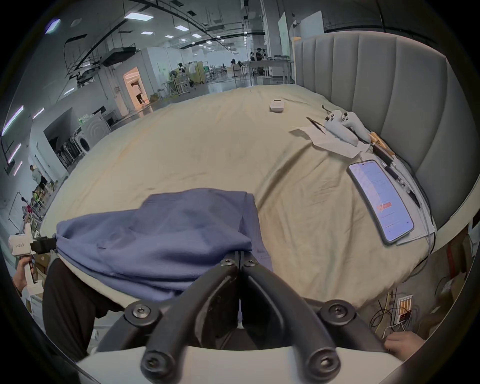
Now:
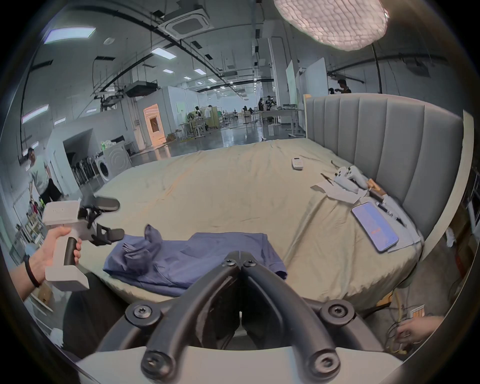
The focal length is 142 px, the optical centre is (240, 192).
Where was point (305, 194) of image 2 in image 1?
[279, 140]
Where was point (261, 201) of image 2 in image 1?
[216, 150]
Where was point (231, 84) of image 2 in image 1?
[218, 38]
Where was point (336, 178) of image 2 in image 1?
[327, 124]
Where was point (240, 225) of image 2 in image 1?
[180, 184]
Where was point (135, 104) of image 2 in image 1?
[114, 72]
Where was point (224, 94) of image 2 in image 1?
[211, 49]
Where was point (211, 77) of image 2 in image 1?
[196, 33]
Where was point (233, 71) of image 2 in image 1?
[220, 25]
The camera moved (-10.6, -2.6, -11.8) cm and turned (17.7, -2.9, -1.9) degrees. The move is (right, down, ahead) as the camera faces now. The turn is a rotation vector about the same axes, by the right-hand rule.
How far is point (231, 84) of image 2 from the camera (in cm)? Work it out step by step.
Match in image 1: (218, 38)
Lens distortion: too large to triangulate
Depth by eye ≈ 558.2 cm
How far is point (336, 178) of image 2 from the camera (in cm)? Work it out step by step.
Match in image 1: (327, 124)
Lens distortion: too large to triangulate
Depth by eye ≈ 46.7 cm
